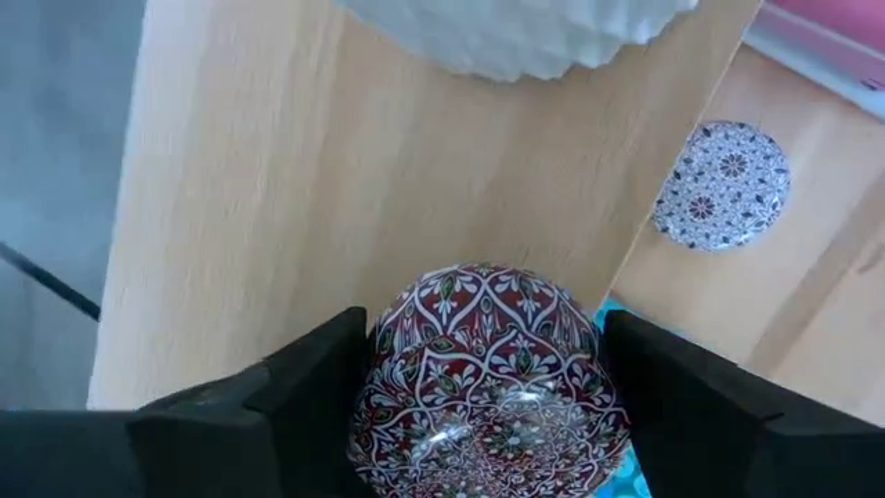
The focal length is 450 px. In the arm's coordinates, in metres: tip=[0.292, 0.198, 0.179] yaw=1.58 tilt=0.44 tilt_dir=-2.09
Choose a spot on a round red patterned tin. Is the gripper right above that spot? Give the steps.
Round red patterned tin: at (484, 381)
Where the gripper would land: (487, 332)
Error right in the picture ≈ 0.008 m
Error up in the picture ≈ 0.000 m
Picture right, in the arm's axes = (cos(yaw), sin(yaw)) = (cos(1.58), sin(1.58)) = (-0.009, 1.000)
Picture up, in the arm's axes = (-sin(yaw), cos(yaw)) = (-1.000, -0.009)
Move = error right × picture right + error up × picture up = 0.008 × (-0.009, 1.000) + 0.000 × (-1.000, -0.009) = (0.000, 0.008) m
Target = tip + move = (0.292, 0.198) + (0.000, 0.008) = (0.292, 0.206) m
Distance to move = √(0.000² + 0.008²) = 0.008 m
Lined up (within 0.02 m)? 0.008 < 0.02, so yes
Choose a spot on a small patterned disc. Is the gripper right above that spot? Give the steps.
Small patterned disc: at (722, 187)
Where the gripper would land: (487, 332)
Error right in the picture ≈ 0.072 m
Error up in the picture ≈ 0.036 m
Picture right, in the arm's axes = (cos(yaw), sin(yaw)) = (cos(1.58), sin(1.58)) = (-0.009, 1.000)
Picture up, in the arm's axes = (-sin(yaw), cos(yaw)) = (-1.000, -0.009)
Move = error right × picture right + error up × picture up = 0.072 × (-0.009, 1.000) + 0.036 × (-1.000, -0.009) = (-0.037, 0.072) m
Target = tip + move = (0.292, 0.198) + (-0.037, 0.072) = (0.255, 0.270) m
Distance to move = √((-0.037)² + 0.072²) = 0.081 m
Lined up (within 0.02 m)? 0.081 ≥ 0.02, so no
